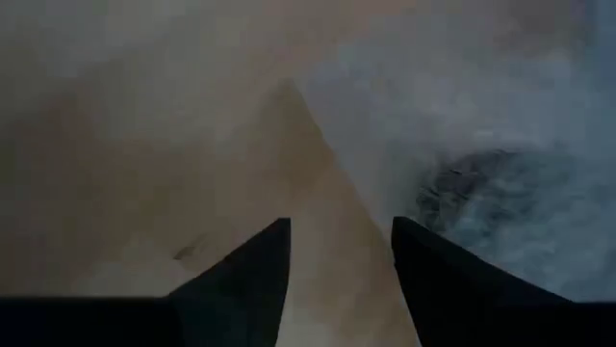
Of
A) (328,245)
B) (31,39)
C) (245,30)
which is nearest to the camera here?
(31,39)

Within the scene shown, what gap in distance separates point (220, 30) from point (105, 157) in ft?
0.192

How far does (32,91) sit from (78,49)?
0.053 ft

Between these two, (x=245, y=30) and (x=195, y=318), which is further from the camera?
(x=245, y=30)

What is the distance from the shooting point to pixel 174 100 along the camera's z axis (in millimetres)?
104

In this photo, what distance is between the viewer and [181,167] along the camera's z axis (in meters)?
0.109

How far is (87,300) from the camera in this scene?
33 millimetres

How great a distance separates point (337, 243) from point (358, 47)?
0.106 m

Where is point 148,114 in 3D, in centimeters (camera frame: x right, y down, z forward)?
(-5.1, -1.9, 9.9)

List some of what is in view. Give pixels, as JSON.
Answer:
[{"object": "wrapped mug", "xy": [491, 197]}]

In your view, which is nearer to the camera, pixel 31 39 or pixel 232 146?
pixel 31 39

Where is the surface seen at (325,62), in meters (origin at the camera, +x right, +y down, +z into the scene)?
(0.008, -0.054, 0.149)

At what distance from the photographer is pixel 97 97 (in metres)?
0.090

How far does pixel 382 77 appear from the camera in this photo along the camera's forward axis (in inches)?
7.08

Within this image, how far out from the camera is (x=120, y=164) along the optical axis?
96 millimetres

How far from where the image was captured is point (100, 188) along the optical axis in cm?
9.3

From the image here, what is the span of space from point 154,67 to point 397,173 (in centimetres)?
14.8

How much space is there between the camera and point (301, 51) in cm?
13.8
